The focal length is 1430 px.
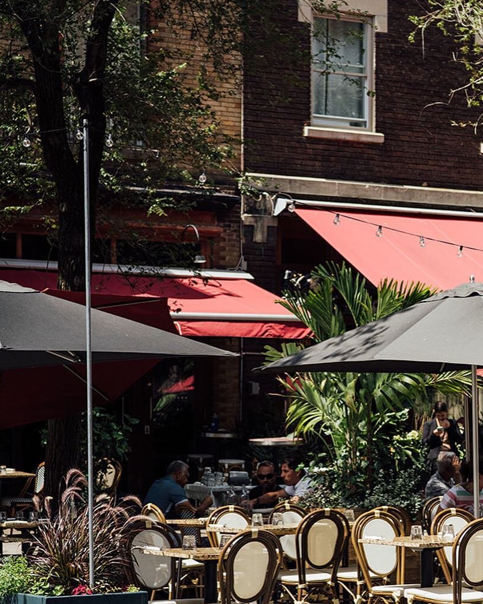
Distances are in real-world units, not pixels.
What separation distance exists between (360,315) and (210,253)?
5.57 meters

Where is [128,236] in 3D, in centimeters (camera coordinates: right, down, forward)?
(-143, -83, 1805)

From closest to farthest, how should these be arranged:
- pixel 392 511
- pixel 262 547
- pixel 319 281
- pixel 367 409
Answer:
1. pixel 262 547
2. pixel 392 511
3. pixel 367 409
4. pixel 319 281

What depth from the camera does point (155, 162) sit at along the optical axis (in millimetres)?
19513

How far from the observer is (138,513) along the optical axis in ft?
40.9

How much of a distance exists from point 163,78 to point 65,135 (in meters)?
3.15

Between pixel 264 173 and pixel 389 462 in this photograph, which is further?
pixel 264 173

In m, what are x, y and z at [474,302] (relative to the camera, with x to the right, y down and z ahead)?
(1.87, 0.00, 11.40)

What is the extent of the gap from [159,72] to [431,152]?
5839 millimetres

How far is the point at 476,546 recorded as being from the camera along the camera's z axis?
32.9 feet

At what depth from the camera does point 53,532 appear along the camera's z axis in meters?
9.07

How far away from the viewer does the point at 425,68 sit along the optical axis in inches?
866

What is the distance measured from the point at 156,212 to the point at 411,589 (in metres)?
8.01

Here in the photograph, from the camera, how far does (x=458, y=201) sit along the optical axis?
2200 centimetres

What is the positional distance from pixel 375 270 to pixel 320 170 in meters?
2.41

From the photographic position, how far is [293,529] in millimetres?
11639

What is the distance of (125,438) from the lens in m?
17.5

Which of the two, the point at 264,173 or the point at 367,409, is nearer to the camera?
the point at 367,409

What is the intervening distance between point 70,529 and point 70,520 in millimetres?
104

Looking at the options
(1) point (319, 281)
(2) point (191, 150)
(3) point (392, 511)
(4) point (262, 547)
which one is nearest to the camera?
(4) point (262, 547)

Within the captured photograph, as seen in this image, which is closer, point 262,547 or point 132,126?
point 262,547

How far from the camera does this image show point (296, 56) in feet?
53.2

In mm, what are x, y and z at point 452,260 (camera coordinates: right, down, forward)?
(3019, -594, 20365)
